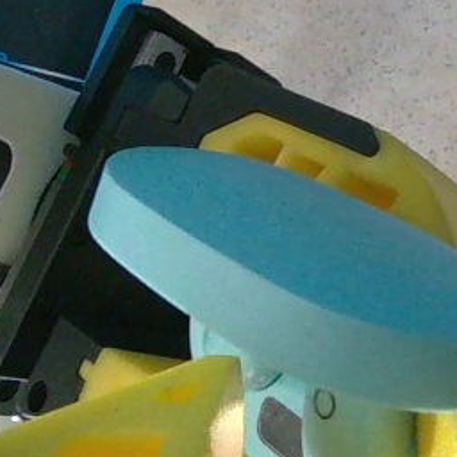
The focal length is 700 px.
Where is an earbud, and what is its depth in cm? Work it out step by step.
Location: (359, 445)
Edge pixels: (304, 445), (415, 445)
Span in pixels = 415 - 304 = 111 px
True span ≈ 1.5 cm
Depth = focal length × true span / span in pixels = 700 × 1.5 / 111 = 9.5 cm
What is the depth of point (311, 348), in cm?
7.2
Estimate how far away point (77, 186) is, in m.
0.156
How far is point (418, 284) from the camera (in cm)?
8.3
